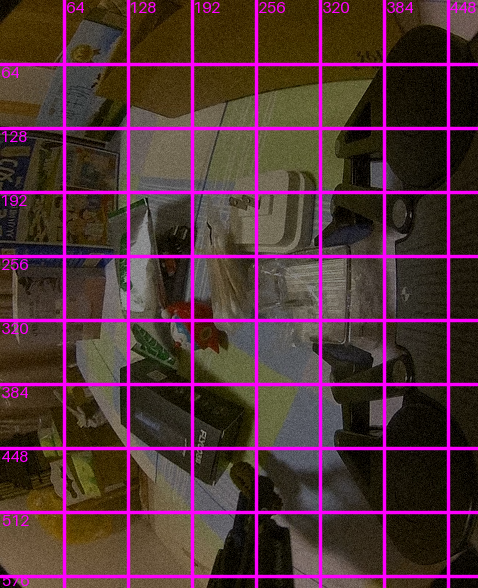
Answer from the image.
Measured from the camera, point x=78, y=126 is 43 centimetres away.
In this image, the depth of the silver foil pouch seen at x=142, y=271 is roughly 27 centimetres.
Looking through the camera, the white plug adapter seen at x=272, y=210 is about 19 centimetres away.
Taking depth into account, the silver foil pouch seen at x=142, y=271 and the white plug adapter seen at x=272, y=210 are 15 centimetres apart.
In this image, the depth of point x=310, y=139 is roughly 19 centimetres.
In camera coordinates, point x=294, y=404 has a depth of 21 centimetres.
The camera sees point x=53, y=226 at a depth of 34 centimetres.
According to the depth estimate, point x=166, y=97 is 25 centimetres from the camera.
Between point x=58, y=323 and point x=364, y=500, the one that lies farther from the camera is point x=58, y=323.
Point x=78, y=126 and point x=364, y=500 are 76 centimetres apart.
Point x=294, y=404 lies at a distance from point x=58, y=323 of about 45 centimetres.
